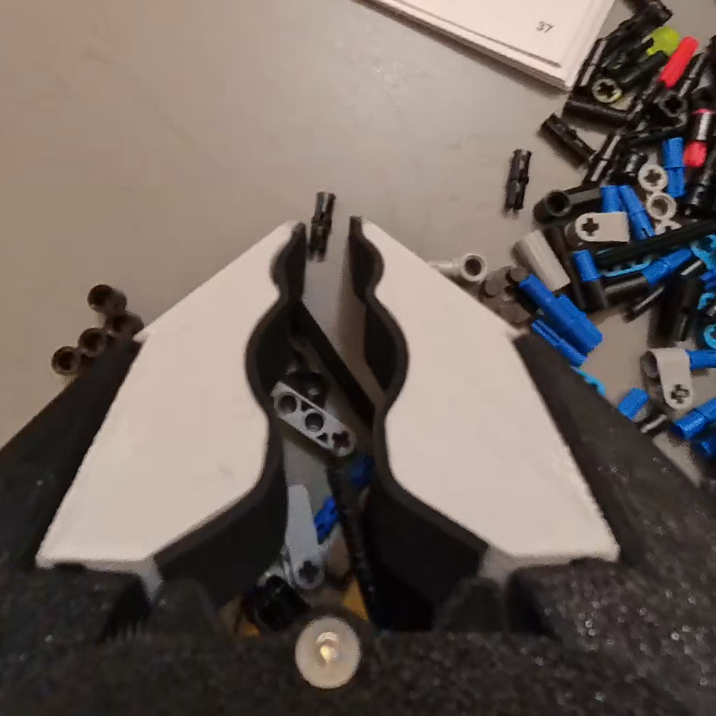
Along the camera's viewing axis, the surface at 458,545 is 7 cm out.
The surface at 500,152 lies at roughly 16 cm from the camera.
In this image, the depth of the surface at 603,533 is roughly 7 cm.
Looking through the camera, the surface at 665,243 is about 15 cm away.
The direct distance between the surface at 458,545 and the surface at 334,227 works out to 10 cm.
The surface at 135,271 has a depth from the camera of 15 cm.
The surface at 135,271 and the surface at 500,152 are 11 cm apart.
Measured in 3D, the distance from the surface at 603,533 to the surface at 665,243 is 11 cm.
